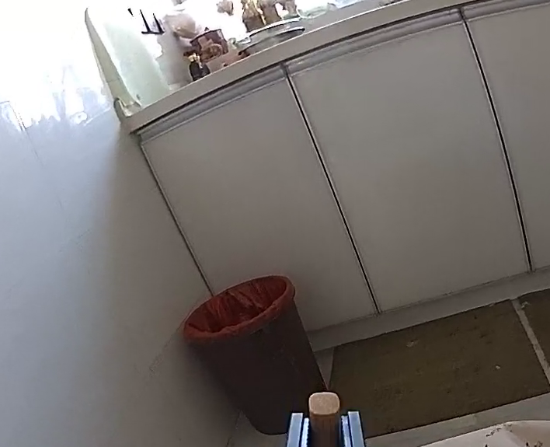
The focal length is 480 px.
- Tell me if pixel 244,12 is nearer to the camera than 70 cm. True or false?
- False.
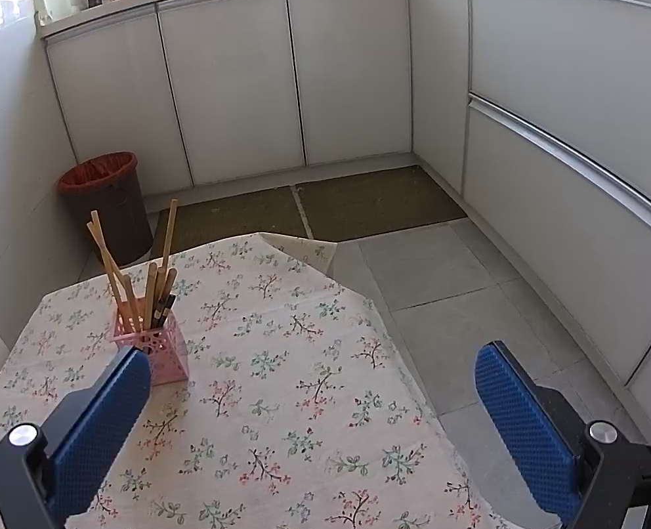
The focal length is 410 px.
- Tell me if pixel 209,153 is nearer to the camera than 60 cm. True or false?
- False.
